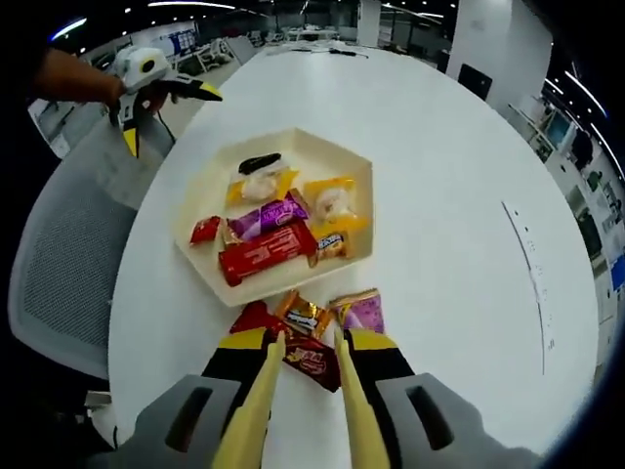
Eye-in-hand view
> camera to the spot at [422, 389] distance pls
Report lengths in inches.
1.9 inches from the camera.
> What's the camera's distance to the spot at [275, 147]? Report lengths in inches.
The depth is 9.7 inches.
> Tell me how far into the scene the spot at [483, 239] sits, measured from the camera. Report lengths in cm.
19.4 centimeters or so.
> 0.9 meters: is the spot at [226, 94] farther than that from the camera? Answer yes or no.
No.
